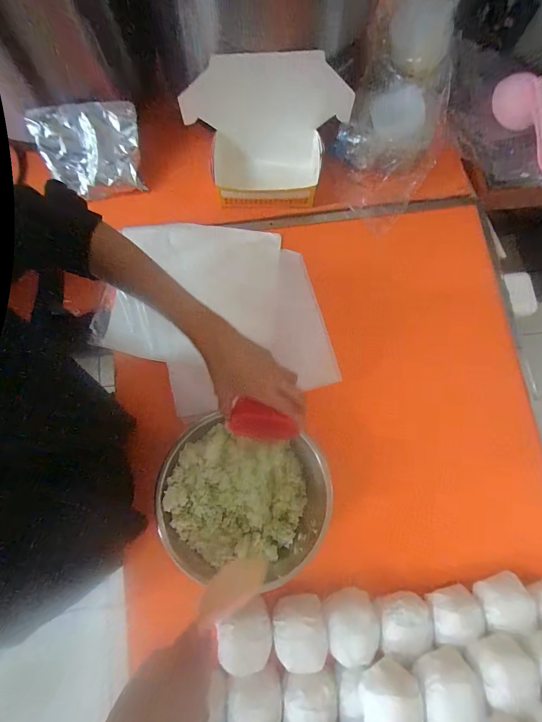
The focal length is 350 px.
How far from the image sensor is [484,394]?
0.639 meters

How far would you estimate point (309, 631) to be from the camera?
0.450m

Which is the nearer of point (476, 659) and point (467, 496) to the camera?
point (476, 659)

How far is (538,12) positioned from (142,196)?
0.753m

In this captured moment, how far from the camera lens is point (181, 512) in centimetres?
46.8

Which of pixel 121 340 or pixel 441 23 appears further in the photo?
pixel 441 23

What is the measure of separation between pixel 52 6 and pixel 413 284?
70.4 centimetres

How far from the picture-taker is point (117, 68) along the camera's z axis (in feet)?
1.892

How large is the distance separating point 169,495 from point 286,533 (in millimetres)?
171

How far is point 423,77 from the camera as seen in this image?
57.2 centimetres

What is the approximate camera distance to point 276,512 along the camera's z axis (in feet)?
1.622

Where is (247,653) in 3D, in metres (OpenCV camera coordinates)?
(-0.030, 0.378, 0.450)

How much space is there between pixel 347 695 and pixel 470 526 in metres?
0.326

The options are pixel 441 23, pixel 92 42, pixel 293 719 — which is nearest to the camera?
pixel 293 719

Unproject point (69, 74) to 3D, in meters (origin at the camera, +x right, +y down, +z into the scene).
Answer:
(-0.337, -0.481, 0.584)

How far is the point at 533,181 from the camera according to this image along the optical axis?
668mm

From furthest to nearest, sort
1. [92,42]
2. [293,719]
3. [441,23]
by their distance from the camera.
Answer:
[441,23], [92,42], [293,719]

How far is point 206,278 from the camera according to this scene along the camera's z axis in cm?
63.3

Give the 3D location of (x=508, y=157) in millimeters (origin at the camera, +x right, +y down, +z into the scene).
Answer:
(459, -394, 673)

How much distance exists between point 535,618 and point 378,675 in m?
0.235

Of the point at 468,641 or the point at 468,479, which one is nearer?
the point at 468,641

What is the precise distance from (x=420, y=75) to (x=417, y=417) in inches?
23.65

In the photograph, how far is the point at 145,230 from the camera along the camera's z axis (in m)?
0.601
